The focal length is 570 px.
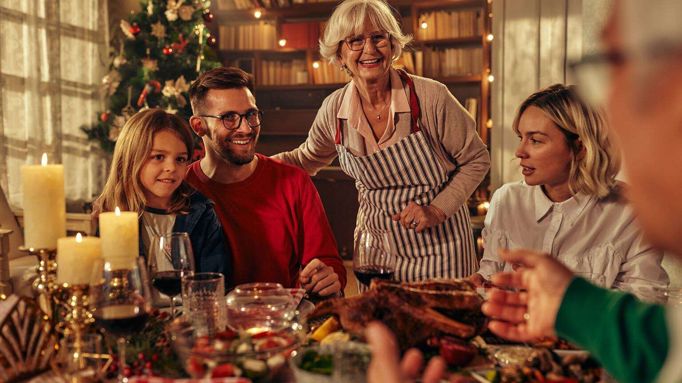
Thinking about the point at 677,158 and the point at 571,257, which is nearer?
the point at 677,158

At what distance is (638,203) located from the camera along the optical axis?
511mm

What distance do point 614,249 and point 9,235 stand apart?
3257 mm

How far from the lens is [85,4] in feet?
17.2

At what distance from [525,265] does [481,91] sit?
505 cm

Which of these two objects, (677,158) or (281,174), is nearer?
(677,158)

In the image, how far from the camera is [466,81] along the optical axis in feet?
19.1

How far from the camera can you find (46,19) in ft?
15.6

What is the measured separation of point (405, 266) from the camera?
98.5 inches

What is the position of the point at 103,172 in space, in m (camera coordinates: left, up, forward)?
(2.24, 0.18, 5.39)

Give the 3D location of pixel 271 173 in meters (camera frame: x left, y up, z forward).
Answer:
(0.27, 0.07, 2.20)

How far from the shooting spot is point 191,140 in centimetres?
198

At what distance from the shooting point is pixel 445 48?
594 centimetres

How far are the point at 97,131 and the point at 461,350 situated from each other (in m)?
4.50

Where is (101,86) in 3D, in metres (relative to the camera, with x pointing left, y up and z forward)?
(2.23, 0.98, 5.31)

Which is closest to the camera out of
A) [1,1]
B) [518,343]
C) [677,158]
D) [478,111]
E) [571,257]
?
[677,158]

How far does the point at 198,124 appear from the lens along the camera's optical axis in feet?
7.00

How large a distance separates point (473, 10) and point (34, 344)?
5.55 meters

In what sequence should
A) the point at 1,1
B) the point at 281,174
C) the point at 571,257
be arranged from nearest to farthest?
the point at 571,257 → the point at 281,174 → the point at 1,1

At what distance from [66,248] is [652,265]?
162cm

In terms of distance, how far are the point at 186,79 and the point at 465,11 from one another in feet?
9.49

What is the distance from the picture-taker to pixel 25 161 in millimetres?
4641
